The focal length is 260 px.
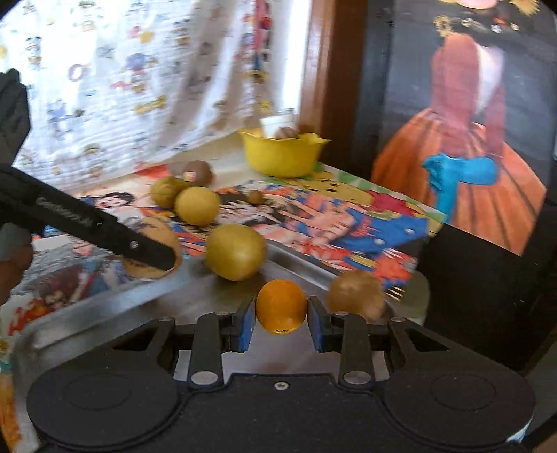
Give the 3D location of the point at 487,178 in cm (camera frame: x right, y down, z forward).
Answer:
(62.1, -18.6, 58.8)

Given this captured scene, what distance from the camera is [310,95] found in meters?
0.636

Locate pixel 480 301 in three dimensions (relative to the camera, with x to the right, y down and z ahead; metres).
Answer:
(0.667, 0.204, 0.670)

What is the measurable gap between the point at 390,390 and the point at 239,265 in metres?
0.195

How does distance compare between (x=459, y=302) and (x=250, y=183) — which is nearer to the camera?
(x=250, y=183)

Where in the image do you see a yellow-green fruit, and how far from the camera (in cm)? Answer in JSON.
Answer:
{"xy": [235, 252], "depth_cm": 23.0}

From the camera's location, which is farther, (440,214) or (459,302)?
(459,302)

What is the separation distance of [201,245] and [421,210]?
45.6 cm

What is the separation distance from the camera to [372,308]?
0.183 metres

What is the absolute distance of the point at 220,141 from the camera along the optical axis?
597mm

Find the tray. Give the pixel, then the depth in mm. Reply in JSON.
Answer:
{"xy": [104, 306], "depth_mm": 183}

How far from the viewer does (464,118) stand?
57.0 centimetres

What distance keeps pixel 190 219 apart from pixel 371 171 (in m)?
0.688

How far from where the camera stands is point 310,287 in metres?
0.251

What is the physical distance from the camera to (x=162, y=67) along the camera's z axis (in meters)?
0.381

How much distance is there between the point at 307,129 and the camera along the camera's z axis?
67.8 cm

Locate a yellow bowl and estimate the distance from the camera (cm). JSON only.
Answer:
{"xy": [283, 155], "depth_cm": 53.4}

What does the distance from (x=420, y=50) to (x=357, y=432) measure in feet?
3.015

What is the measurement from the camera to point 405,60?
0.609 metres

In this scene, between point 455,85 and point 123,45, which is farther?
point 455,85
